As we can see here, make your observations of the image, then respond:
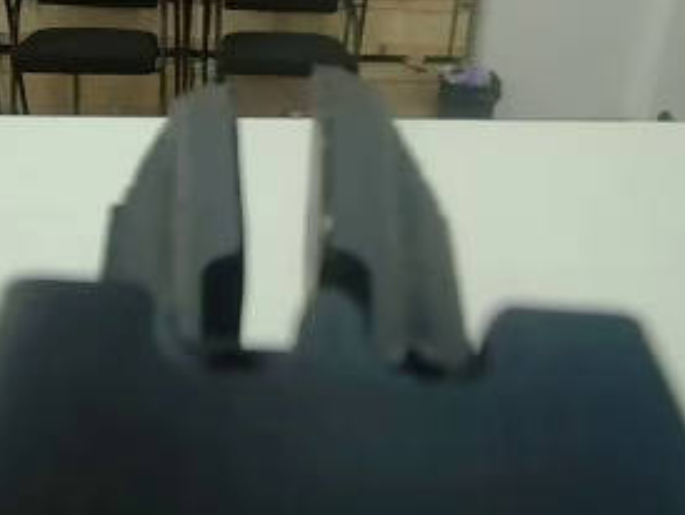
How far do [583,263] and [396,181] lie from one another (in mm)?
387

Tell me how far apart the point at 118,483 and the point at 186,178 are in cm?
4.5

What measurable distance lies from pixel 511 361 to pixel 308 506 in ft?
0.07

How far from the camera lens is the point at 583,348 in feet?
0.21

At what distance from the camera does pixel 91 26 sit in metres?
2.58

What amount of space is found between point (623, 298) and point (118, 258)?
15.02 inches

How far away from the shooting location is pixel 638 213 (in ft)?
1.73

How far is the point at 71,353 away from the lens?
5.5 centimetres

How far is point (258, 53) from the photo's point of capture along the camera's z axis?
2.42m

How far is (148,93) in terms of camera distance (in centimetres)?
279.7

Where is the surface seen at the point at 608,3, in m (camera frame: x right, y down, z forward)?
(1.031, -0.985, 2.860)

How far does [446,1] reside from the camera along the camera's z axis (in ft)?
10.09

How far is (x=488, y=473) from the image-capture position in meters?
0.05

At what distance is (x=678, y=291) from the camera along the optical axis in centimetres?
43.1

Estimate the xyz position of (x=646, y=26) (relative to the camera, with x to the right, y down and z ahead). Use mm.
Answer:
(1141, -873, 2802)

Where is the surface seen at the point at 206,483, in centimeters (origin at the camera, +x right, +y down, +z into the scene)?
(-0.9, 1.5, 5.0)
